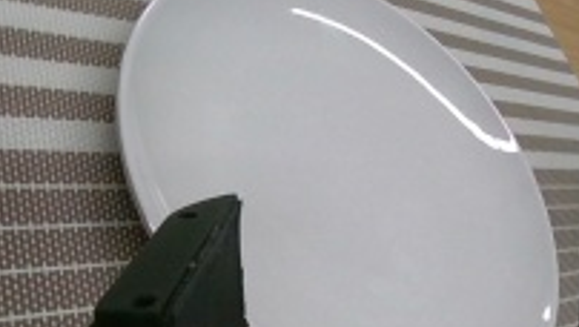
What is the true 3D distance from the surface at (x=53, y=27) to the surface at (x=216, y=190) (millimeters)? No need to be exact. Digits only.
77
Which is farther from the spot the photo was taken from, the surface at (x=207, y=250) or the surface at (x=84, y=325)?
surface at (x=84, y=325)
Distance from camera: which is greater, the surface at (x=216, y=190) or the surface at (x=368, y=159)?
surface at (x=368, y=159)
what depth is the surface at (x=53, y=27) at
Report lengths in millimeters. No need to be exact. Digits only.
221
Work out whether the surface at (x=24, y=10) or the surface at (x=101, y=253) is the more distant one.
surface at (x=24, y=10)
